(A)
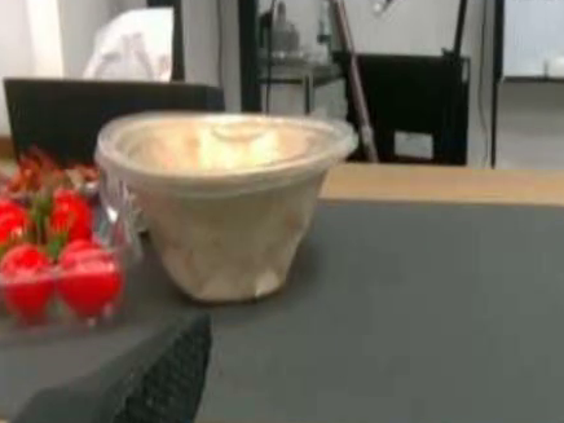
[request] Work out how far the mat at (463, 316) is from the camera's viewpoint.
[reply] 32.9 cm
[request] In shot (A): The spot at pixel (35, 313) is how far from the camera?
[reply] 33.3 cm
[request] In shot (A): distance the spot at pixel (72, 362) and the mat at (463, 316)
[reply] 19.3 cm
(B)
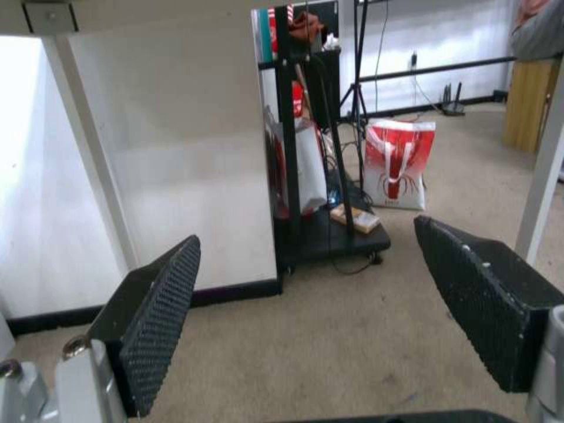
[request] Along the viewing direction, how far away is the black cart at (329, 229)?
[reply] 114.5 cm
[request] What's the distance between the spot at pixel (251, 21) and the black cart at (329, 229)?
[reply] 63.8 cm
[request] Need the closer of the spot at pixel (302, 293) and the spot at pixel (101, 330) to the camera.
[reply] the spot at pixel (101, 330)
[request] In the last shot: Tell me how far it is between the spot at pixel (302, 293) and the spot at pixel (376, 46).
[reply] 240.0 cm
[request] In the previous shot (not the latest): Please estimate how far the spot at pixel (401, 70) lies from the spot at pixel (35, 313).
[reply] 257.7 cm
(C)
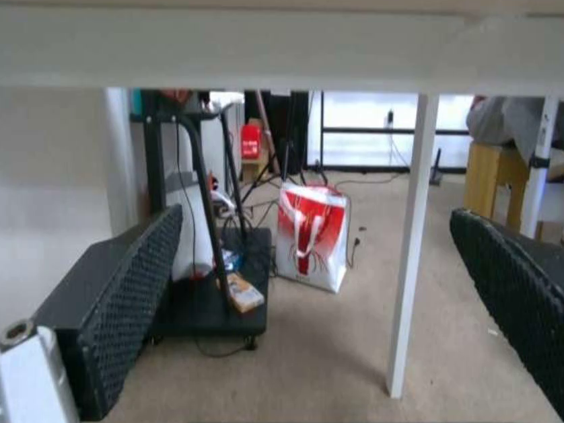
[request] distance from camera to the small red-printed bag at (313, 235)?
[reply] 135.2 cm
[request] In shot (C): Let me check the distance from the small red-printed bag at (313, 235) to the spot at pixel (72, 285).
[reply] 128.8 cm
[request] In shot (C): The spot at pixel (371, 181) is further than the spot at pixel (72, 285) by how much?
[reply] 275.4 cm
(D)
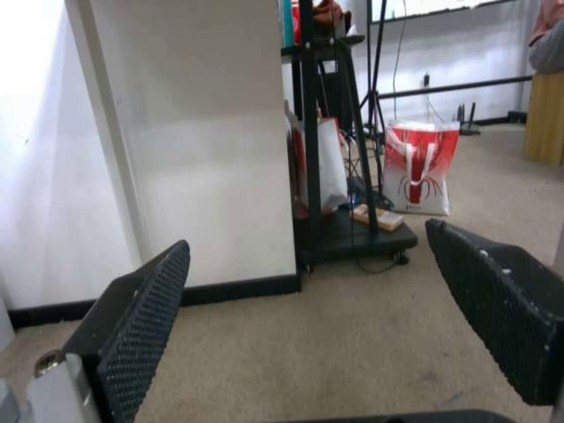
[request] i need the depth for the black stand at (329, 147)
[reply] 105.5 cm
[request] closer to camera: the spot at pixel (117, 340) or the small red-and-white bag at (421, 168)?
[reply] the spot at pixel (117, 340)
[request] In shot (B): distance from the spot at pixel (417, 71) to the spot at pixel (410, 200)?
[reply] 168.5 cm
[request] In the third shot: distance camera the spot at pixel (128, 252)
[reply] 8.6 cm
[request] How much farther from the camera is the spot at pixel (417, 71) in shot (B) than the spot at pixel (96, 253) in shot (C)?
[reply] 251.9 cm
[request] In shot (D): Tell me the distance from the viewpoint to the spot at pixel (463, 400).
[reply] 57.3 cm
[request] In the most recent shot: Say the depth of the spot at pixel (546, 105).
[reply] 174.1 cm
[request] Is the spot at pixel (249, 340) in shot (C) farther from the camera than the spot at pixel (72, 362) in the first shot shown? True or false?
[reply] true
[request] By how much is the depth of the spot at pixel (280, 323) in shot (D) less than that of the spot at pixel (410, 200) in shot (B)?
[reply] 54.6 cm
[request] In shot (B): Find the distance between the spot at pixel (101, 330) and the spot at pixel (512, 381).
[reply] 11.1 cm
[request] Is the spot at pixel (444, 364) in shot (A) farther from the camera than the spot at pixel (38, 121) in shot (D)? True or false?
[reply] false
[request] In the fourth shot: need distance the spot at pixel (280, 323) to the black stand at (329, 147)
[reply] 51.2 cm
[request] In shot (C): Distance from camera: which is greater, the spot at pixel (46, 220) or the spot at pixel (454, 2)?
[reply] the spot at pixel (46, 220)
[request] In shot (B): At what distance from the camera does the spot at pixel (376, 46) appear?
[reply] 273.8 cm
